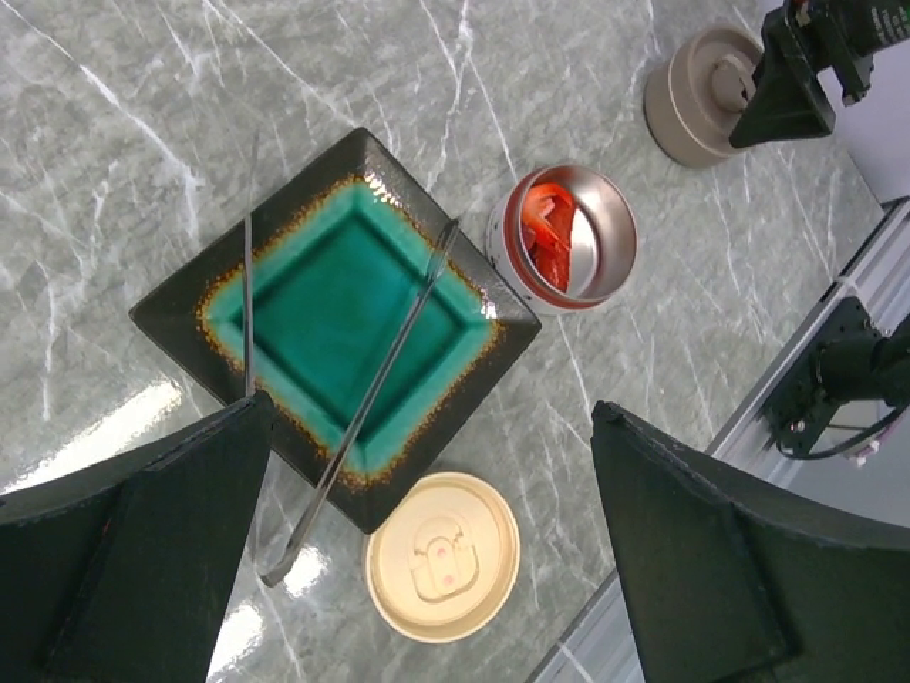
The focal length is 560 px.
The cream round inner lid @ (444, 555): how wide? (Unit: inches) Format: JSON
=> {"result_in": 5}
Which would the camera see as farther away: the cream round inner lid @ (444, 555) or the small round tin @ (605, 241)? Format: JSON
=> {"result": "small round tin"}
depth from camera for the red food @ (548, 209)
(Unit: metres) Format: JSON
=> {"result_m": 0.44}
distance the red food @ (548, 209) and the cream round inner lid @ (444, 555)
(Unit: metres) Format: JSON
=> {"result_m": 0.28}
